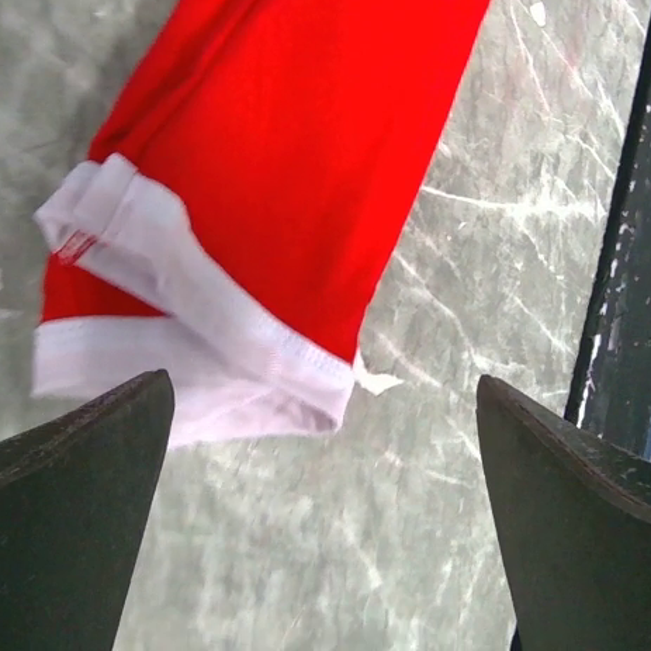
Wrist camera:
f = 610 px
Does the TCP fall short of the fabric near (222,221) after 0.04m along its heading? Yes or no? Yes.
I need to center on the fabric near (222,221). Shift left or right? Left.
